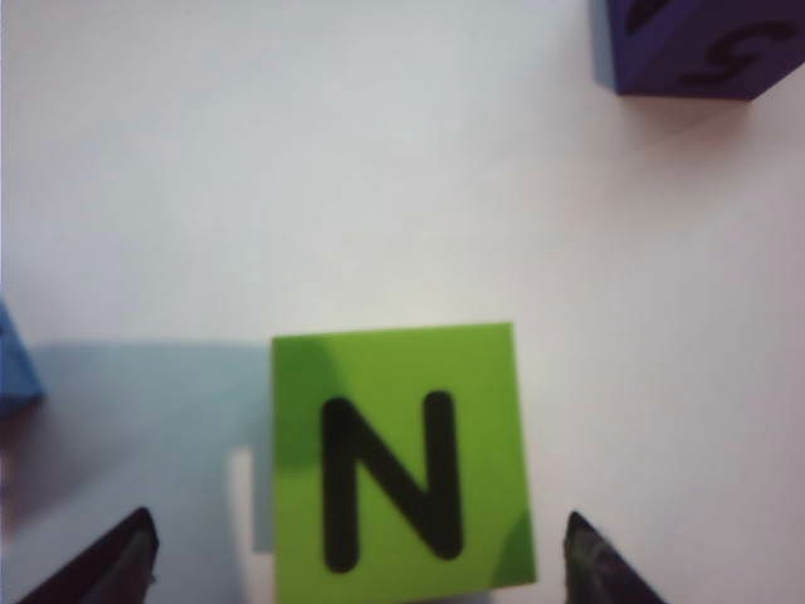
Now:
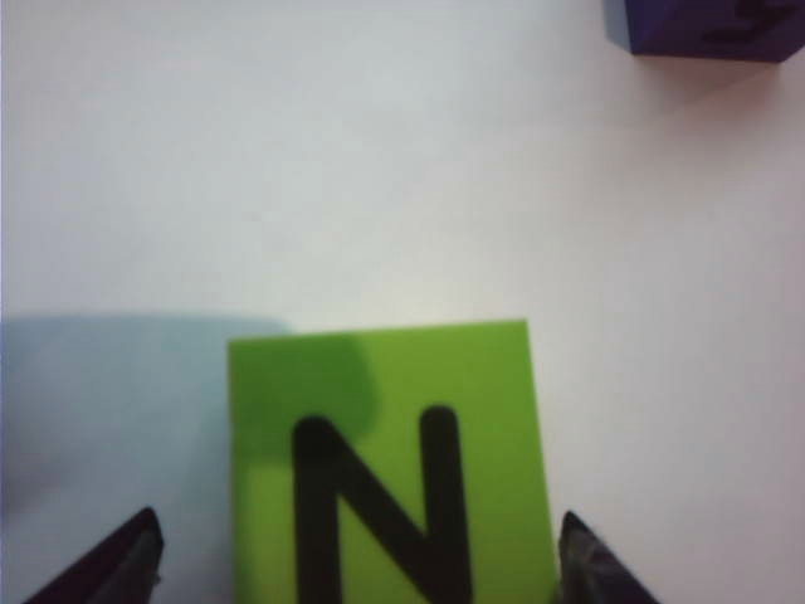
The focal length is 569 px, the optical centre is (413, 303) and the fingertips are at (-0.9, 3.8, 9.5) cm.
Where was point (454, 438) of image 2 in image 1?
[451, 418]
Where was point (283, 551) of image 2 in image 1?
[313, 505]
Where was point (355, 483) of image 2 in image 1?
[370, 451]
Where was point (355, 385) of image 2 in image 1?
[371, 374]
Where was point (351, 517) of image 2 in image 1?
[367, 477]
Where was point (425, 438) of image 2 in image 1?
[427, 417]
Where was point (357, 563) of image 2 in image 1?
[372, 513]
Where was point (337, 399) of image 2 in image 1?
[356, 385]
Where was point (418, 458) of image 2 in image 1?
[421, 433]
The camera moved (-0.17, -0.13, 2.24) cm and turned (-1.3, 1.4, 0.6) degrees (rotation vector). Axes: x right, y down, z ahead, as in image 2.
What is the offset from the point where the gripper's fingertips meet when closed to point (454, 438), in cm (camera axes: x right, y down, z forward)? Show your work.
In image 1: (451, 418)
Lens distortion: small
With the camera's turn undone = (451, 418) rotated by (1.3, -1.4, -0.6) degrees = (438, 404)
Shift in y = 404 - 438 = -34 px
Pixels from centre = 404 - 303 = 101 px
Depth = (focal length * move down - pixels from centre * move ahead) / shift = (569 * (-0.13) - 101 * 2.24) / (-34) = (-73.97 - 226.24) / (-34) = -300.21 / (-34) = 8.8 cm
Right of the camera = (x - centre x) * depth / focal length = (454 - 413) * 8.8 / 569 = 0.6 cm
Down from the camera = (y - centre y) * depth / focal length = (438 - 303) * 8.8 / 569 = 2.1 cm
Offset = (right, down, depth) - fingertips = (0.6, 2.1, 8.8) - (-0.9, 3.8, 9.5) = (1.5, -1.7, -0.7) cm
If I closed now, would that point be between the fingertips? no
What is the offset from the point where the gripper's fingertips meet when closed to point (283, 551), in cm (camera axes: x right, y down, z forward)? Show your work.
In image 1: (313, 505)
Lens distortion: small
With the camera's turn undone = (313, 505) rotated by (1.3, -1.4, -0.6) degrees = (301, 493)
Shift in y = 493 - 551 = -58 px
Pixels from centre = 493 - 303 = 190 px
Depth = (focal length * move down - pixels from centre * move ahead) / shift = (569 * (-0.13) - 190 * 2.24) / (-58) = (-73.97 - 425.6) / (-58) = -499.57 / (-58) = 8.6 cm
Right of the camera = (x - centre x) * depth / focal length = (283 - 413) * 8.6 / 569 = -2.0 cm
Down from the camera = (y - centre y) * depth / focal length = (551 - 303) * 8.6 / 569 = 3.7 cm
Offset = (right, down, depth) - fingertips = (-2.0, 3.7, 8.6) - (-0.9, 3.8, 9.5) = (-1.1, -0.1, -0.9) cm
If I closed now, would that point be between the fingertips? yes
